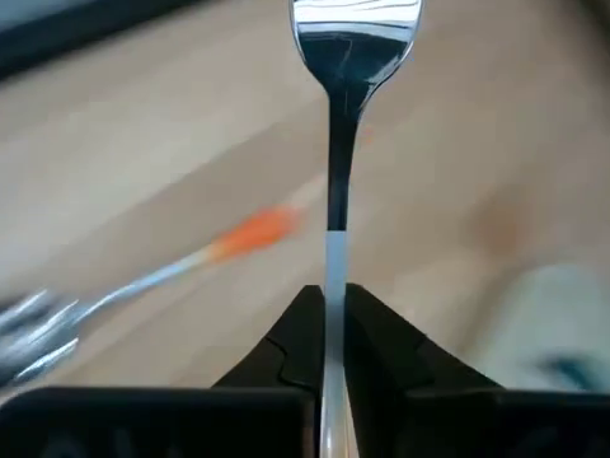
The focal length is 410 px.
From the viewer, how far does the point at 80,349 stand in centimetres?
20.4

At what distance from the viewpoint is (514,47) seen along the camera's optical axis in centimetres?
43.1

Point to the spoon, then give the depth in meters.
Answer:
(6, 344), 0.172 meters

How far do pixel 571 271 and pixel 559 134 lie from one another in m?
0.142

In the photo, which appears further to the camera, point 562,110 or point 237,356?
point 562,110

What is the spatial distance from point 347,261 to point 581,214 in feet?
0.847

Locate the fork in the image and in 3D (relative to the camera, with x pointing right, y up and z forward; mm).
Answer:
(355,52), at (11, 38, 89)

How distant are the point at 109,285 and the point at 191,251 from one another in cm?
4.9

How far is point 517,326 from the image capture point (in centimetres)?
32.8

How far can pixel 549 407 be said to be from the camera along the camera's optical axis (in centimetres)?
3.5

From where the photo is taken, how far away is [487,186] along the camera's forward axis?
1.181ft

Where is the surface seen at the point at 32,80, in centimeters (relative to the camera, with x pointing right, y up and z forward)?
(-16.0, 8.7, 22.9)

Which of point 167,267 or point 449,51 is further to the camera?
point 449,51

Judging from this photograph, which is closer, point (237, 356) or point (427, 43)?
point (237, 356)

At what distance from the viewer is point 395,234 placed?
30.7cm

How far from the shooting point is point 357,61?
89mm

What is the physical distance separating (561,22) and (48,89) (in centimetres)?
52.3

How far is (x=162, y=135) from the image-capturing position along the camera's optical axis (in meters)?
0.254

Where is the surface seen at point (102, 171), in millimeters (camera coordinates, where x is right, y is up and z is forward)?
(-119, 34, 233)
